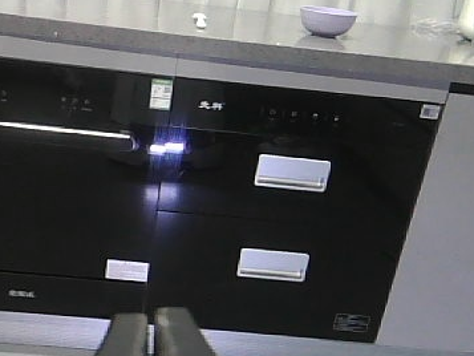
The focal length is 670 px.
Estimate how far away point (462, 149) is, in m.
1.464
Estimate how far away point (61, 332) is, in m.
1.642
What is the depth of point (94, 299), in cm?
160.1
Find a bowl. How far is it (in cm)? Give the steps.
Position in the image: (325, 21)
Endpoints: (302, 20), (352, 24)
Apparent size = √((352 - 302)² + (24 - 20)²) = 50 px
Real size ≈ 11.0 cm
Distance from the camera = focal length · real size / apparent size = 670 · 11.0 / 50 = 147.4 cm
